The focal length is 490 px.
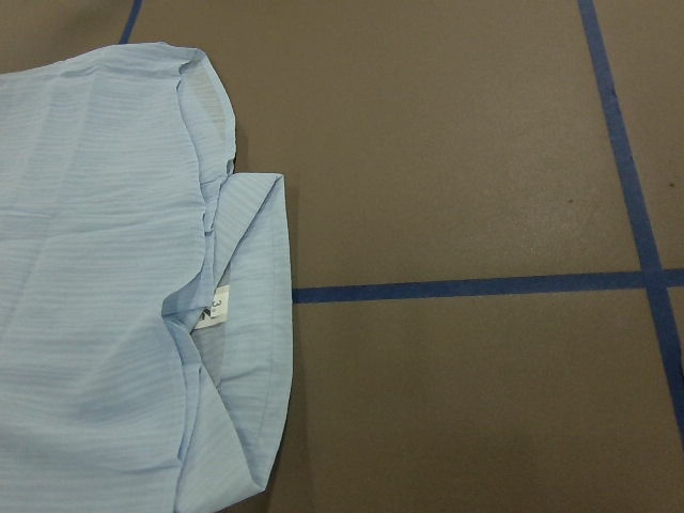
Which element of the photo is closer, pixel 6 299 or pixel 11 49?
pixel 6 299

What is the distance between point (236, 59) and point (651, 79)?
30.9 centimetres

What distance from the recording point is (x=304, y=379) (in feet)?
0.908

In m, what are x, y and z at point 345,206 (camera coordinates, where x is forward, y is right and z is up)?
(0.323, 0.002, 0.031)

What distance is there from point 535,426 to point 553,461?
0.054 feet

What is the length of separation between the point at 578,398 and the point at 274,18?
37.7 cm

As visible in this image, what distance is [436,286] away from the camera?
284mm

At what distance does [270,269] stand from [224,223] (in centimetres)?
5.1

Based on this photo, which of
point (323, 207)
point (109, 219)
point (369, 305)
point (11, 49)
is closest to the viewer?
point (369, 305)

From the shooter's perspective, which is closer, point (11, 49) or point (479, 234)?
point (479, 234)

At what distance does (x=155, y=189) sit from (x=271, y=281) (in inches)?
5.16

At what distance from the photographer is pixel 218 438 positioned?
27.0cm

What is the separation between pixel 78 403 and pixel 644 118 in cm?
38.7

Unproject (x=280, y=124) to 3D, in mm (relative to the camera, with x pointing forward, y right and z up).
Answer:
(371, -47, 98)

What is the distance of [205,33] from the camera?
1.455 feet

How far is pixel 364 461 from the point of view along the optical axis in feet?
0.820

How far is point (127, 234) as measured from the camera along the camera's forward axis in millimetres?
351

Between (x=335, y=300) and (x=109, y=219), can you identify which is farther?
(x=109, y=219)

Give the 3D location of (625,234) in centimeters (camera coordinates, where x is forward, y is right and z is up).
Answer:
(27.3, 15.6, 1.1)

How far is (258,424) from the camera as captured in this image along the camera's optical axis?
26.9 cm

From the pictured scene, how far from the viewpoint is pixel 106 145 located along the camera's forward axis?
15.94 inches

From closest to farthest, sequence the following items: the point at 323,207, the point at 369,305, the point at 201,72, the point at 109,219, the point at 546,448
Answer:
1. the point at 546,448
2. the point at 369,305
3. the point at 323,207
4. the point at 109,219
5. the point at 201,72

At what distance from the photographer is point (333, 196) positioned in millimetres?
329
